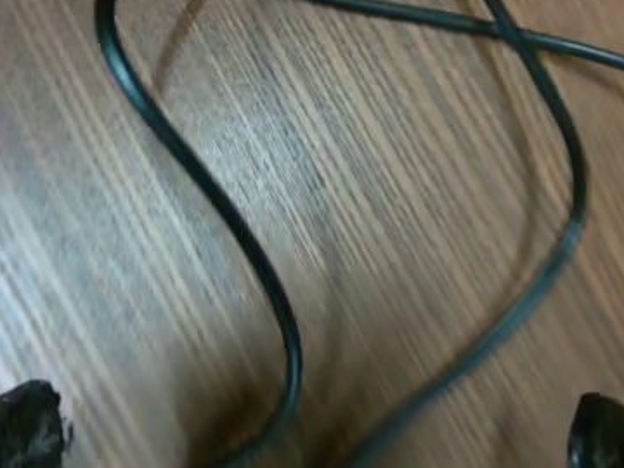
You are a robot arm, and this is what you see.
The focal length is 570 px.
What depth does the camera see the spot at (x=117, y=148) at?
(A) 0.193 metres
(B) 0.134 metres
(B)
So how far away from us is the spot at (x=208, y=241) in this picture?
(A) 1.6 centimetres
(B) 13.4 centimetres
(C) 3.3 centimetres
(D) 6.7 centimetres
(B)
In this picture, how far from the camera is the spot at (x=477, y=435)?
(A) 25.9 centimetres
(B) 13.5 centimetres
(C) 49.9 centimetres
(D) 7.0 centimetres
(B)
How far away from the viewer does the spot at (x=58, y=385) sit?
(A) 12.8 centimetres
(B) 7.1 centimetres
(A)
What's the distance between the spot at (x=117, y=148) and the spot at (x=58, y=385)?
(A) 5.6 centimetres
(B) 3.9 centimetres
(A)
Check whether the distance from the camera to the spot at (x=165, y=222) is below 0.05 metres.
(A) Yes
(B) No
(B)
